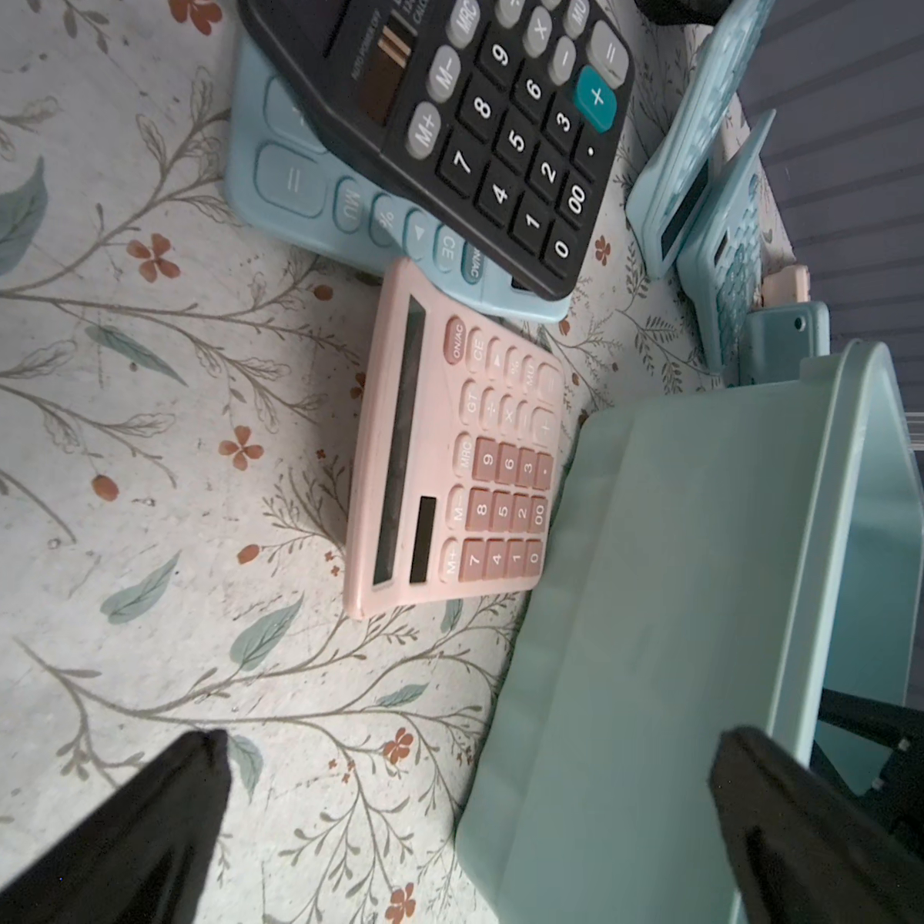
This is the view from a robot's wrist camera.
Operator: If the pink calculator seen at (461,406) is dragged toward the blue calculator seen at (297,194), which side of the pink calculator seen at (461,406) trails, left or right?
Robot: right
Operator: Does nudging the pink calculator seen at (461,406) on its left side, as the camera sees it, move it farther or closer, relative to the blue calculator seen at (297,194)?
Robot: farther
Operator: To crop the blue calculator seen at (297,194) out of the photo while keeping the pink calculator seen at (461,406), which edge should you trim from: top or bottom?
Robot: top
